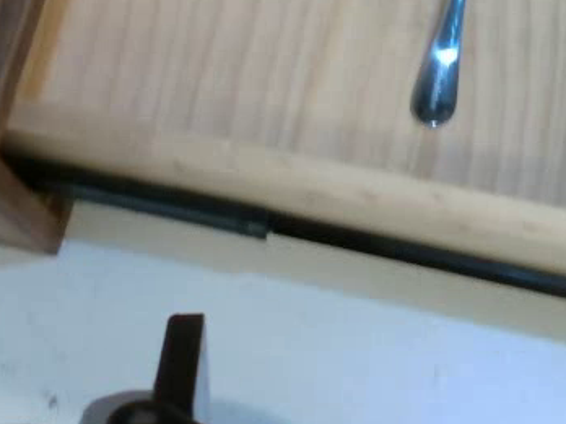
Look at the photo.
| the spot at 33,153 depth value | 39.8 centimetres. |
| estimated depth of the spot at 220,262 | 49.1 centimetres. |
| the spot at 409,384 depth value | 47.3 centimetres. |
